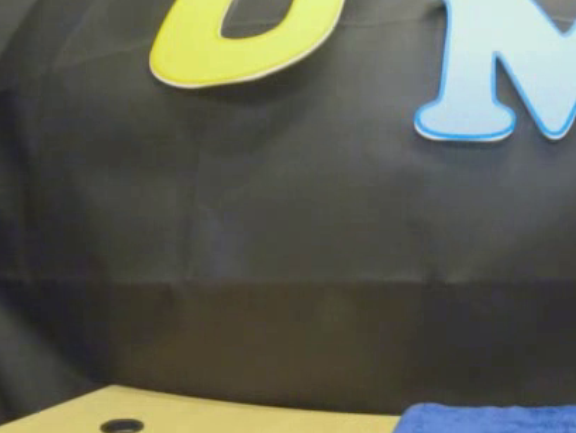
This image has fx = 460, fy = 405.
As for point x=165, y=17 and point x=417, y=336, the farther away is point x=165, y=17.
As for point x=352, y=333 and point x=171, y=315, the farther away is point x=171, y=315.
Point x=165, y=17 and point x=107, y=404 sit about 70 cm from each other.
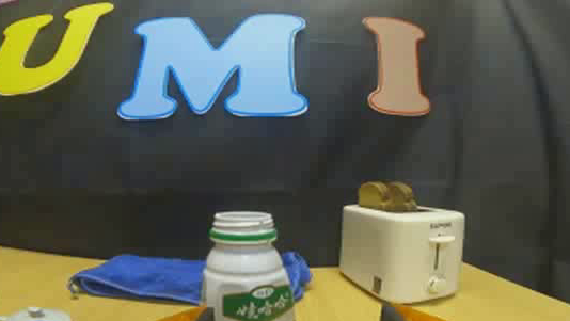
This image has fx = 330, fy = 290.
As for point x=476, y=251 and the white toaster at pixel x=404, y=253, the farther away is point x=476, y=251.
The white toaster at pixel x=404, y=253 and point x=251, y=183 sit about 32 cm from each other.
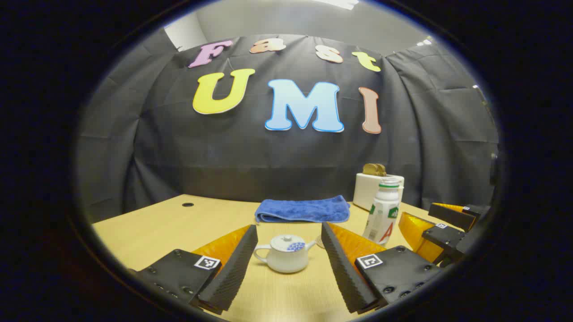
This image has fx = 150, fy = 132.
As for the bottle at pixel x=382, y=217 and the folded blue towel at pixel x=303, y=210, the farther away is the folded blue towel.
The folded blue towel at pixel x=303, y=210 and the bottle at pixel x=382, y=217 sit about 34 cm from each other.
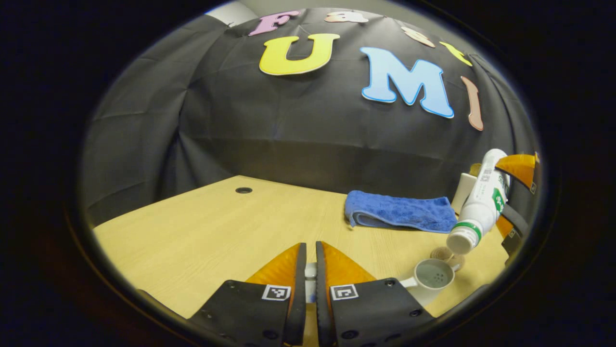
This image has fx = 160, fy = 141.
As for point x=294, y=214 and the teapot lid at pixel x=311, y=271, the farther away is point x=294, y=214.
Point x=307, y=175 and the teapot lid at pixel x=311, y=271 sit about 54 cm from each other.
